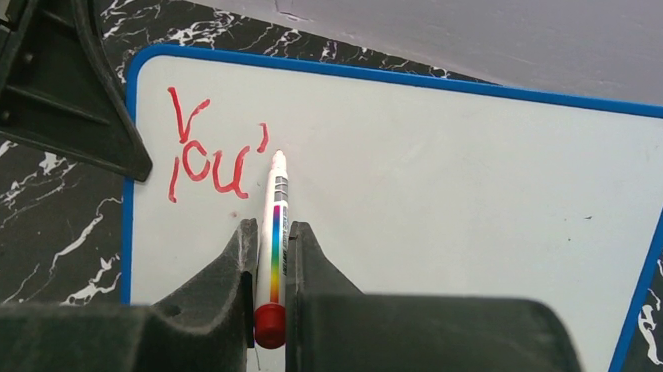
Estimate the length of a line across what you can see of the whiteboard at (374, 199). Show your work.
True span ≈ 28.7 cm
Edges: (147, 148), (654, 264)
Apparent span = √((654 − 147)² + (264 − 148)²) = 520 px
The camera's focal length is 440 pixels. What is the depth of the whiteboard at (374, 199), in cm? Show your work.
Depth = focal length × true span ÷ apparent span = 440 × 28.7 ÷ 520 = 24.3 cm
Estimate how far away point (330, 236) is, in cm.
24.8
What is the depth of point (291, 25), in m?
0.637
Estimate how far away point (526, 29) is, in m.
0.523
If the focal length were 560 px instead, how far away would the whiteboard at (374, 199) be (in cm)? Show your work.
Depth = focal length × true span ÷ apparent span = 560 × 28.7 ÷ 520 = 30.9 cm
